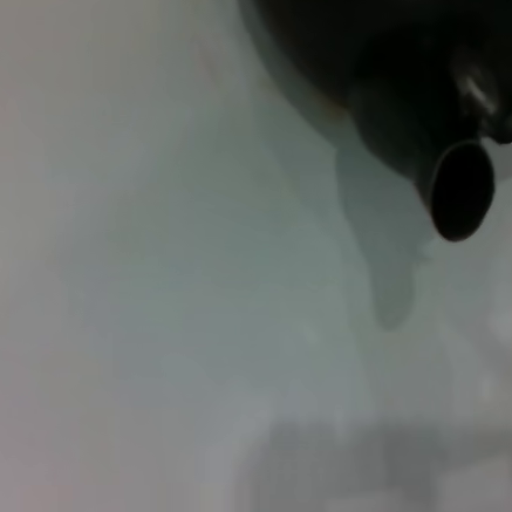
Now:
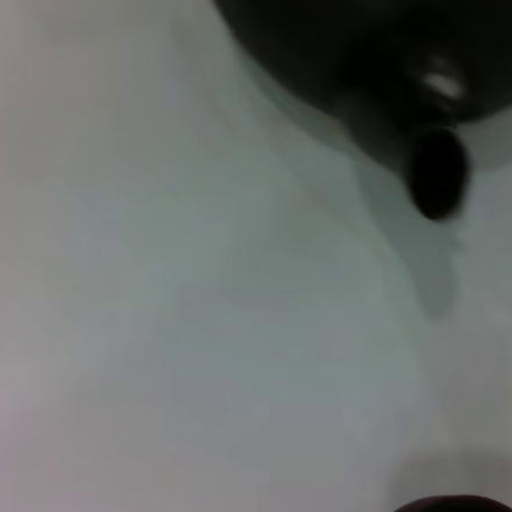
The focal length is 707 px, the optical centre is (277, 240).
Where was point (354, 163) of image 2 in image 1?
[337, 151]
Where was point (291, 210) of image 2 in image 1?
[265, 187]
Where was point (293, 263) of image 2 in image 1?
[257, 243]
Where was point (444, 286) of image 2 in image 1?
[403, 296]
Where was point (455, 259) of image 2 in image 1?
[418, 271]
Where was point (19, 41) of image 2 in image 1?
out of view
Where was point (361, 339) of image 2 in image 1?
[312, 335]
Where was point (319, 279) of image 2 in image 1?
[281, 266]
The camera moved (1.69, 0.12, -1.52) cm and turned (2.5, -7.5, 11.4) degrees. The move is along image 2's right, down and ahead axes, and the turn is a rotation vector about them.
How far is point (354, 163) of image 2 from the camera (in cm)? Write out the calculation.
Match in image 1: (337, 151)
Lens distortion: small
Corrected for the turn = (337, 151) rotated by (-2.5, 7.5, -11.4) degrees = (415, 161)
Disparity in x = 415 - 354 = 61 px
Pixels from centre = 415 - 277 = 138 px
Depth = (focal length * move right - pixels from centre * move ahead) / disparity = (707 * 1.69 - 138 * (-1.52)) / 61 = (1194.83 - (-209.76)) / 61 = 1404.59 / 61 = 23.0 cm
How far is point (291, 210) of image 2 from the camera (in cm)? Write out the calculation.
Match in image 1: (265, 187)
Lens distortion: small
Corrected for the turn = (265, 187) rotated by (-2.5, 7.5, -11.4) degrees = (350, 212)
Disparity in x = 350 - 291 = 59 px
Pixels from centre = 350 - 277 = 73 px
Depth = (focal length * move right - pixels from centre * move ahead) / disparity = (707 * 1.69 - 73 * (-1.52)) / 59 = (1194.83 - (-110.96)) / 59 = 1305.79 / 59 = 22.1 cm
